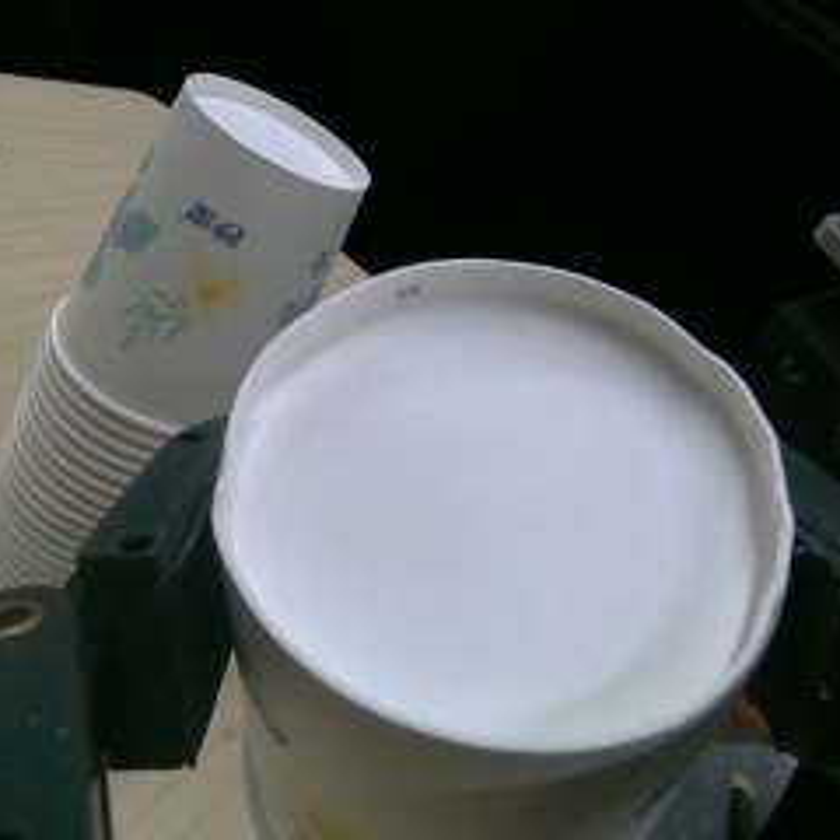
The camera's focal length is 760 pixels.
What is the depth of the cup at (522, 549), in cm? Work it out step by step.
Actual size ≈ 5.5 cm
Edge pixels: (222, 549), (789, 549)
Size in pixels = 789 - 222 = 567 px
Distance from the camera = focal length · actual size / size in pixels = 760 · 5.5 / 567 = 7.4 cm
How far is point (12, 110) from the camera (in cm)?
51.5
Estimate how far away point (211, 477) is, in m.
0.09
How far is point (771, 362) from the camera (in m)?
0.17
